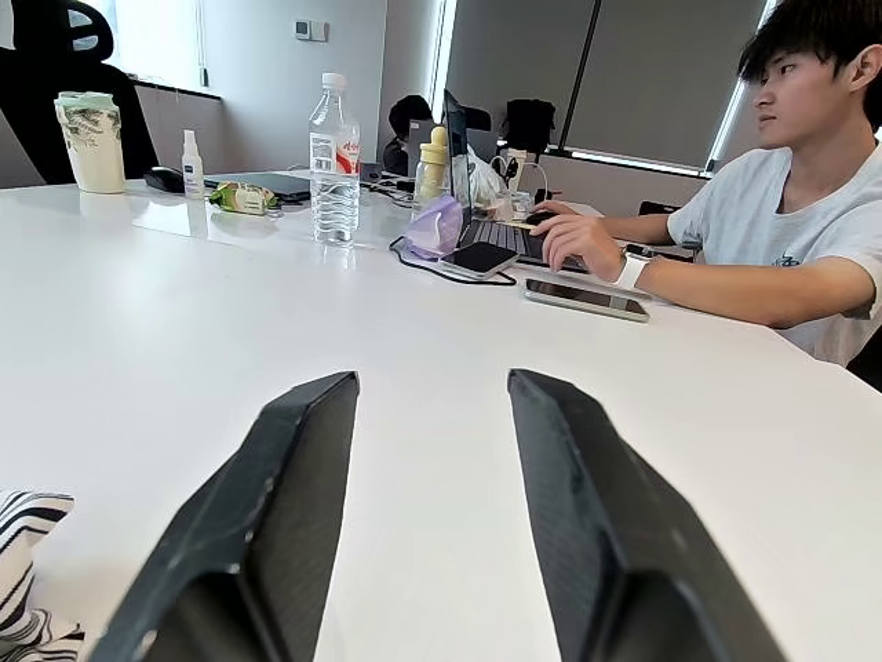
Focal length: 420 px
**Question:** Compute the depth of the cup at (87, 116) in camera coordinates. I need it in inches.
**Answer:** Around 26.5 inches.

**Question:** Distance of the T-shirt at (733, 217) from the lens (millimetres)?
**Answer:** 860 millimetres, roughly.

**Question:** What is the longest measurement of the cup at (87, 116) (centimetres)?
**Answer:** close to 15.6 centimetres

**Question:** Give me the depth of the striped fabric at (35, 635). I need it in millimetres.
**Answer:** Depth: 131 millimetres.

